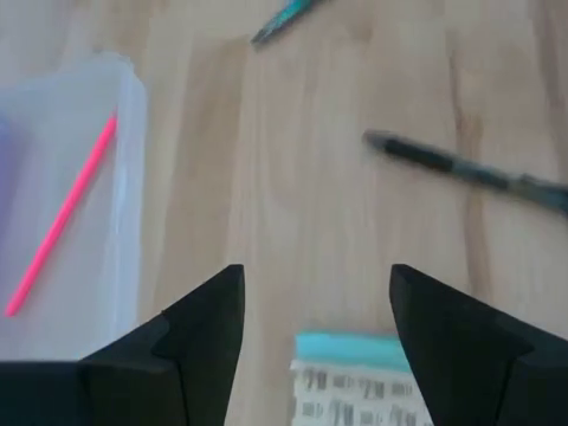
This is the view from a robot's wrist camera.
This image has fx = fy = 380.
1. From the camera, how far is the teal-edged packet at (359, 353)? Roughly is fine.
0.19 m
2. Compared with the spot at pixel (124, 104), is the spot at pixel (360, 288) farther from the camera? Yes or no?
no
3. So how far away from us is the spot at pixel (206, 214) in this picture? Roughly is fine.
0.25 m
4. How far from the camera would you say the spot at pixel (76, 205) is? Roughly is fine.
0.28 m
